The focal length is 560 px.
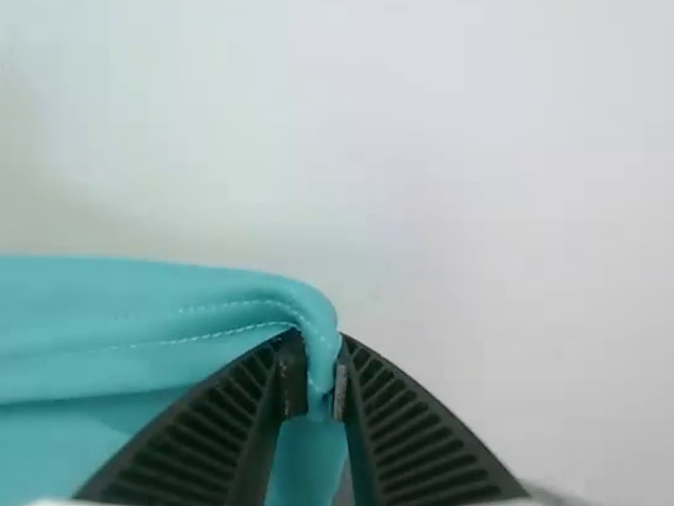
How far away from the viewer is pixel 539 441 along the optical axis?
40.9 centimetres

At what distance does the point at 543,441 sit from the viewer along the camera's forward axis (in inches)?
16.09

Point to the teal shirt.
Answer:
(113, 317)

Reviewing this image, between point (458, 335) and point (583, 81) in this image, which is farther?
point (458, 335)

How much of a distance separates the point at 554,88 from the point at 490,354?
18.4 centimetres

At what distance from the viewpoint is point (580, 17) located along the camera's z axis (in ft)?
1.098

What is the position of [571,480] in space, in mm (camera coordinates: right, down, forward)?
(175, 170, 414)

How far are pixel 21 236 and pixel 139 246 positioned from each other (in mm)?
91

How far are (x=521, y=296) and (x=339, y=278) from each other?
4.90 inches

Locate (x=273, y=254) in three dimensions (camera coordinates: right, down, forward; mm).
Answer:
(-43, 1, 385)

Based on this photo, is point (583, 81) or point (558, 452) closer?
point (583, 81)

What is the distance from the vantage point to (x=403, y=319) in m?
0.392

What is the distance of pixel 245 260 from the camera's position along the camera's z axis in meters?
0.390

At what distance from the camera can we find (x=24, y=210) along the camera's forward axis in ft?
1.321

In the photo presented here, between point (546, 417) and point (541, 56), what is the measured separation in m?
0.251

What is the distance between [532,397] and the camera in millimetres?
399

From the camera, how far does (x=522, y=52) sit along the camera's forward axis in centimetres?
34.1
